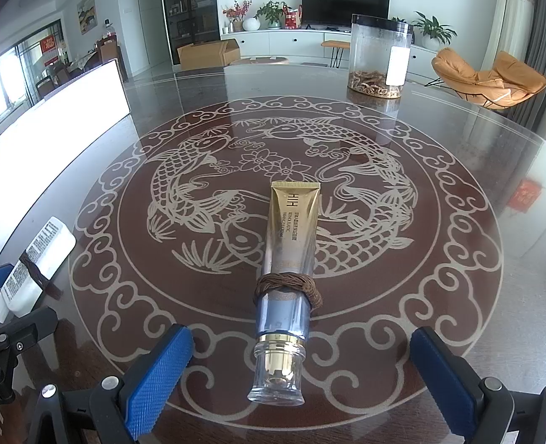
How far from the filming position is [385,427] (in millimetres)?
76

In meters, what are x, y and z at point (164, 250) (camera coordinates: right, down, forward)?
(-0.069, 0.017, 0.153)

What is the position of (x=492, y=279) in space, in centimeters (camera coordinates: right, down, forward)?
(13.9, 3.2, 11.7)

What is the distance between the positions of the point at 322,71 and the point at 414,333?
45.2cm

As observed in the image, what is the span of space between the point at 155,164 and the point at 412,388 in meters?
0.259

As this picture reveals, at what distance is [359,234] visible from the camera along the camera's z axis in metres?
0.149

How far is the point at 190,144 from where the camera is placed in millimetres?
241

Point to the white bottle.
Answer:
(36, 267)

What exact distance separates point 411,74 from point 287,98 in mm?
2530

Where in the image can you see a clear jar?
(380,58)

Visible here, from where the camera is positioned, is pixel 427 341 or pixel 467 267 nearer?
pixel 427 341

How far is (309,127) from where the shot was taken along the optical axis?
24.7 centimetres

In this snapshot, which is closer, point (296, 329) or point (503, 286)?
point (296, 329)

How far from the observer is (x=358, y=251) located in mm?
141

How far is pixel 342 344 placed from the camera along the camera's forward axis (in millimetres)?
106

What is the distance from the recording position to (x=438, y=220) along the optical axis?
153 millimetres

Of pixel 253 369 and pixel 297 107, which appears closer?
pixel 253 369

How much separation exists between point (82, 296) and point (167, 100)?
0.337 metres

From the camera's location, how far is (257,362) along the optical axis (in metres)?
0.087
